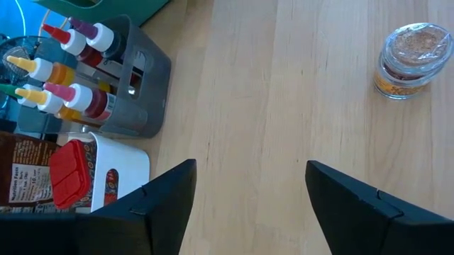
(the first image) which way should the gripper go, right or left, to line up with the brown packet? Left
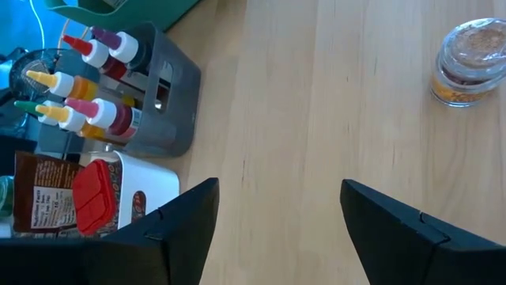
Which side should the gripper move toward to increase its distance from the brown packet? Right
